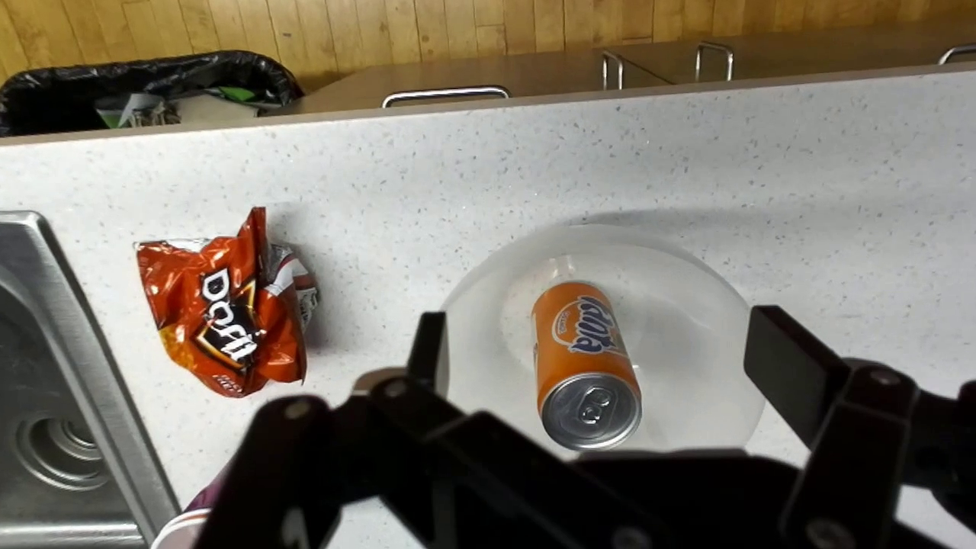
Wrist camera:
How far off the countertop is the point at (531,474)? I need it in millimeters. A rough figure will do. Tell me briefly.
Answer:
Its height is 283 mm.
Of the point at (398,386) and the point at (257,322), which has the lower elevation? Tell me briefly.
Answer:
It's the point at (257,322).
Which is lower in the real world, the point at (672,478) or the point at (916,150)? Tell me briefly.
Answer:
The point at (916,150) is lower.
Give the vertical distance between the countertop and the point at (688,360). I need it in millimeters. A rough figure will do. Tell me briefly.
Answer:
Its height is 22 mm.
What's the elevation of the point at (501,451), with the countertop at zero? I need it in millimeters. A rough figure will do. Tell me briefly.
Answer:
Its height is 277 mm.
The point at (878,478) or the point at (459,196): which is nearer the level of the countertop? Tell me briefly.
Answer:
It's the point at (459,196).
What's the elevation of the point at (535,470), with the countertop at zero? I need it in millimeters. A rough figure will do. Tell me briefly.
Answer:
Its height is 282 mm.
